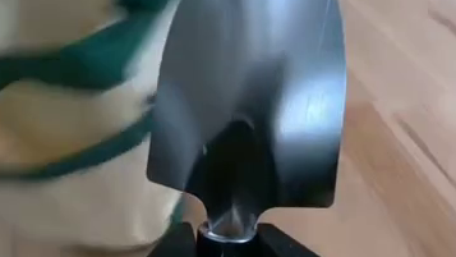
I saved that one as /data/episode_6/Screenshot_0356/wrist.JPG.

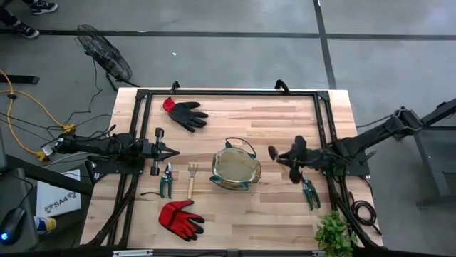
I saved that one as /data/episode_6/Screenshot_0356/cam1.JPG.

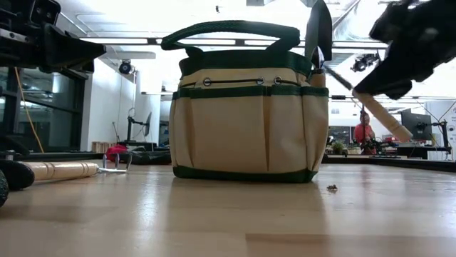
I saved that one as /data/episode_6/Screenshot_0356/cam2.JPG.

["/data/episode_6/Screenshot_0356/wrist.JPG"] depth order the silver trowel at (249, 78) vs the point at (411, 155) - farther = point at (411, 155)
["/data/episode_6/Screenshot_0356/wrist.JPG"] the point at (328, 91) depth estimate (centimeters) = 9.9
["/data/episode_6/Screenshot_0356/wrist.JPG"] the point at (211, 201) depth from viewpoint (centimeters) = 9.8
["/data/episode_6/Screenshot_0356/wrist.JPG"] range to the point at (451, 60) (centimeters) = 33.8
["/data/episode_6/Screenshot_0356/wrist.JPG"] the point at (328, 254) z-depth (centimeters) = 23.6
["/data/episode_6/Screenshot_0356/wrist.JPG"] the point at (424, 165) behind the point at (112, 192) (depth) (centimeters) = 6.2
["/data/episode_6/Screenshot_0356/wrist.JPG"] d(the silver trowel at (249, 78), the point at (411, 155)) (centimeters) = 21.4
